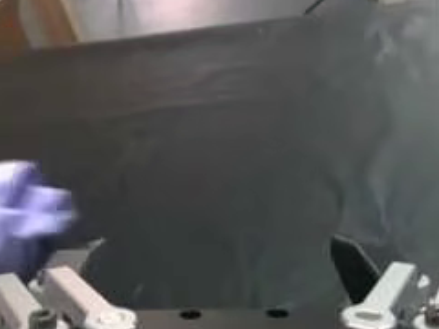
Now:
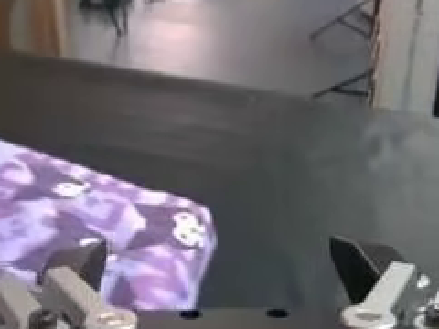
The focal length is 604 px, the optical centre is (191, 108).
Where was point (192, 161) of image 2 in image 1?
[224, 102]
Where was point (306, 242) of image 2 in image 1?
[335, 142]
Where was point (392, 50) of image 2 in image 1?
out of view
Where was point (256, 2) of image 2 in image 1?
out of view
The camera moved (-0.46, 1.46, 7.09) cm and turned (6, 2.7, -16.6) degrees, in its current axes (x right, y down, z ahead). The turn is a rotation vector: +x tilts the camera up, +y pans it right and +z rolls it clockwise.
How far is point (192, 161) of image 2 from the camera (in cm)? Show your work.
Same point in image 1: (224, 102)
Lens distortion: small
Without the rotation = (224, 102) rotated by (-6, -2.7, 16.6) degrees = (187, 170)
Shift in y = 170 − 161 = 9 px, too small to triangulate
Depth ≈ 49.5 cm
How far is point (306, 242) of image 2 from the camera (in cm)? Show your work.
Same point in image 1: (335, 142)
Lens distortion: small
Without the rotation = (335, 142) rotated by (-6, -2.7, 16.6) degrees = (283, 241)
Shift in x = 283 − 306 = -23 px
Pixels from centre = 283 − 191 = 92 px
Depth = (focal length × move right − pixels from centre × move ahead) ÷ shift = (604 × (-0.46) − 92 × 7.09) ÷ (-23) = (-277.84 − 652.28) ÷ (-23) = -930.12 ÷ (-23) = 40.4 cm
